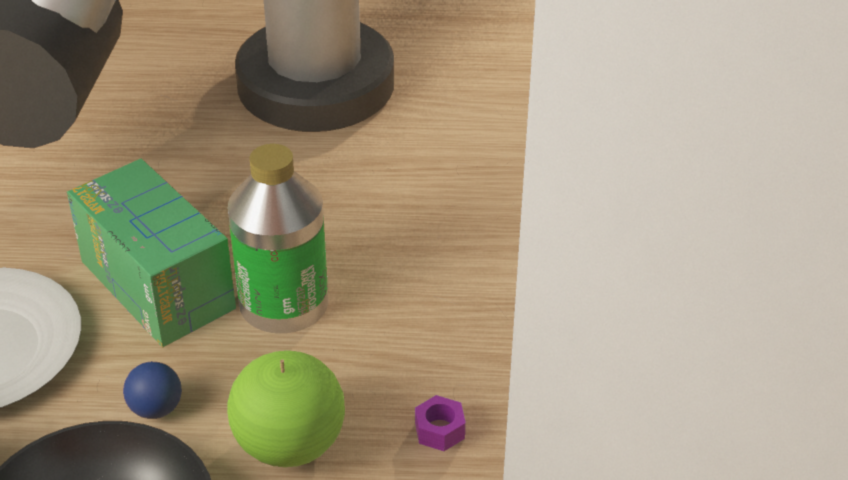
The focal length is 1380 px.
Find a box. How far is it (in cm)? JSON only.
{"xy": [153, 251], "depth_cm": 98.1}
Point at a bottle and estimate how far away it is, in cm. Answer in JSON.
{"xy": [278, 244], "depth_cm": 96.4}
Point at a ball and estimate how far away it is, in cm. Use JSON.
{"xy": [152, 390], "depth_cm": 93.4}
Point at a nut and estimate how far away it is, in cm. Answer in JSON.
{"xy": [440, 433], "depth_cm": 92.9}
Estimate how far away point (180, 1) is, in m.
1.365
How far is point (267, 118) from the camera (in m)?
1.206
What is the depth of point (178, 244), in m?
0.987
